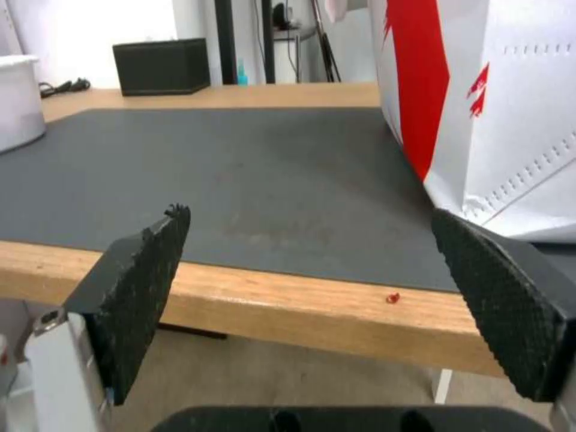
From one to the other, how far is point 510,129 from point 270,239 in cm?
17.2

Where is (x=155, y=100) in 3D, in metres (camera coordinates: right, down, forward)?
(-0.326, -0.214, 0.708)

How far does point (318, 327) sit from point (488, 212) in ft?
0.426

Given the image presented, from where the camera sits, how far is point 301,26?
1.987 metres

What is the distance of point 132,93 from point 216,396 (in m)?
0.797

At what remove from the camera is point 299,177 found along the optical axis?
32.3 centimetres

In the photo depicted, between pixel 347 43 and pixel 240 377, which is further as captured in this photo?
pixel 347 43

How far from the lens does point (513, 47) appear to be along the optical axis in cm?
16.6

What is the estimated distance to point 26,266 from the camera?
0.233m

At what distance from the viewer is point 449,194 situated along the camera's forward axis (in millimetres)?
207

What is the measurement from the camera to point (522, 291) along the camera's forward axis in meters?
0.078

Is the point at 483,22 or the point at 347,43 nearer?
the point at 483,22

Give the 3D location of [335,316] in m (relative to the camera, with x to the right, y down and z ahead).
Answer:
(0.028, 0.045, 0.178)

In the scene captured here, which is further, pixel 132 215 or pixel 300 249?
pixel 132 215

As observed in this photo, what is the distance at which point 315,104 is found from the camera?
0.600 metres

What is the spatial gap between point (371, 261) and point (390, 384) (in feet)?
3.241

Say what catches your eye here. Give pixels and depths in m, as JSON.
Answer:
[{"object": "bag", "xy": [510, 108], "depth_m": 0.175}, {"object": "tiny red scrap", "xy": [393, 298], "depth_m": 0.182}]

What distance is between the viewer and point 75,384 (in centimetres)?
6.0
